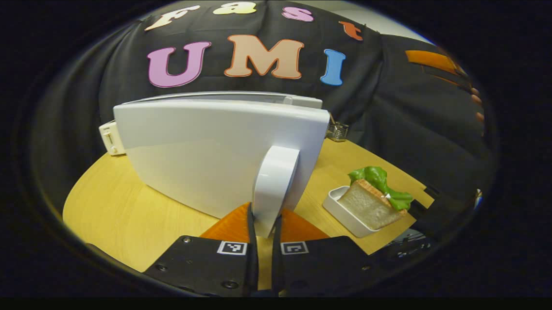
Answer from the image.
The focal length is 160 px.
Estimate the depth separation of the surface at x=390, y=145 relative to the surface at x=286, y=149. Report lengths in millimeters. ~667mm.
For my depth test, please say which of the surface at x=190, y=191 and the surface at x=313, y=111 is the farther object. The surface at x=190, y=191.
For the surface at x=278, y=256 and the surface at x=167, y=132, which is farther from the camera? The surface at x=167, y=132.
